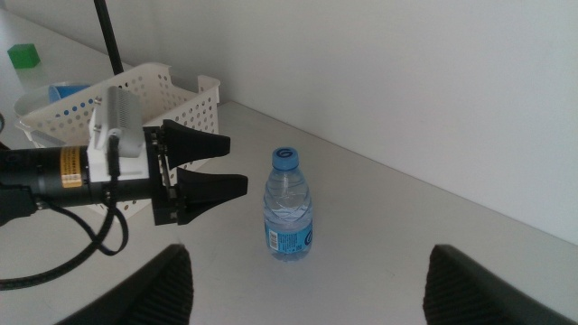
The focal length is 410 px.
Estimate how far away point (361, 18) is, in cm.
62.1
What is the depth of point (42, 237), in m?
0.61
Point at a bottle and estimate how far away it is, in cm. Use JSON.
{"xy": [289, 209], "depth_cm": 49.9}
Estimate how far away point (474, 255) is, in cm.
57.6
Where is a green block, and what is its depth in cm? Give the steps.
Location: (24, 56)
Opposite edges: (20, 44), (28, 68)
Apparent span = sqrt((28 - 20)^2 + (68 - 44)^2) = 25 px
Actual span ≈ 6.3 cm
Depth = focal length * actual span / apparent span = 410 * 6.3 / 25 = 103.3 cm
